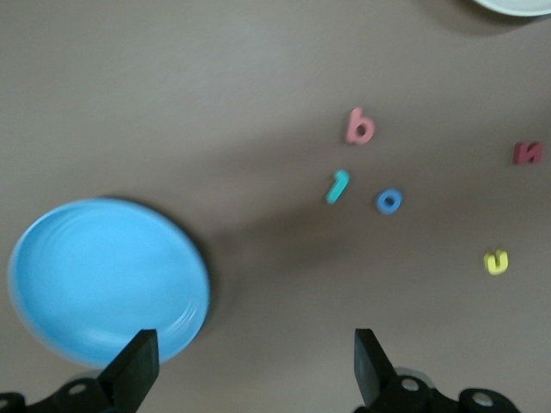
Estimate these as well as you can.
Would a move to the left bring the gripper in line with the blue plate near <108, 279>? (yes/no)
Yes.

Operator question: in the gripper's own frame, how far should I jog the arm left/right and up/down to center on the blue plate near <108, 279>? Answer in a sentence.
The sideways and vertical offset from the gripper's axis to the blue plate near <108, 279> is 0.172 m left and 0.028 m down.

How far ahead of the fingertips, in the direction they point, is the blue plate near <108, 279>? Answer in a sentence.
The fingertips would come level with the blue plate near <108, 279> after a forward move of 0.189 m.

